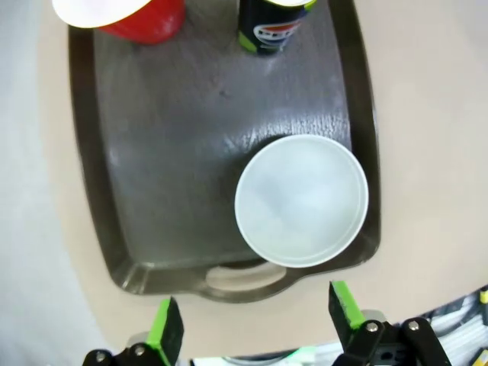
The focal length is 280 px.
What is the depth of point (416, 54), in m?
0.26
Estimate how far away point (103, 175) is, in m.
0.26
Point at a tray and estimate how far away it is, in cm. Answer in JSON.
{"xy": [173, 114], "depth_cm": 25.3}
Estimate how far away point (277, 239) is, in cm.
28.1
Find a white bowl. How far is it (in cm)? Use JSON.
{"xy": [302, 197], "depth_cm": 27.6}
